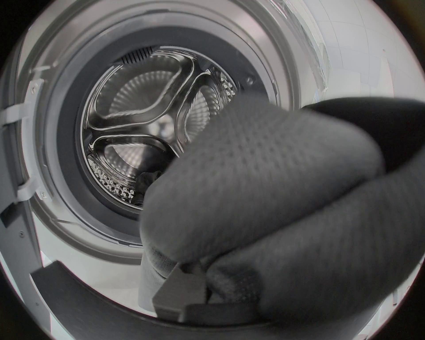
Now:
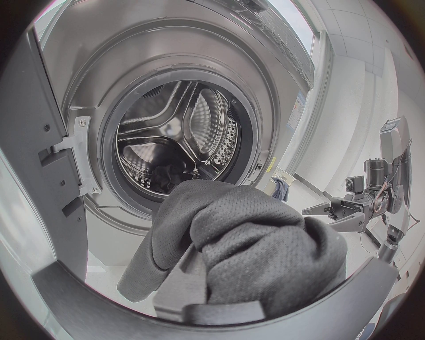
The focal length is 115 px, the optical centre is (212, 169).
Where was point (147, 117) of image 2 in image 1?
[135, 111]
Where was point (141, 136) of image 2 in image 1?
[128, 134]
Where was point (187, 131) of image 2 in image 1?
[181, 133]
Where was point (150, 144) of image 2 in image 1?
[138, 144]
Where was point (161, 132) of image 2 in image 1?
[150, 130]
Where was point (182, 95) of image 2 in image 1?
[177, 91]
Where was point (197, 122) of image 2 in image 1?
[194, 123]
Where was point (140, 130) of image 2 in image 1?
[127, 127]
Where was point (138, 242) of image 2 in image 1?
[111, 269]
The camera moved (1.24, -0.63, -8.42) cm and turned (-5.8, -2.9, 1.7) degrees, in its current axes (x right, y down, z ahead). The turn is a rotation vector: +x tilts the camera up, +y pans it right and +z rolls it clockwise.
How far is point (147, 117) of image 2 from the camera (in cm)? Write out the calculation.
Same point in image 1: (135, 111)
Lens distortion: too large to triangulate
Estimated depth: about 36.0 cm
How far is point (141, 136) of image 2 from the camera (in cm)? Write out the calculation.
Same point in image 1: (128, 134)
Lens distortion: too large to triangulate
Estimated depth: about 38.6 cm
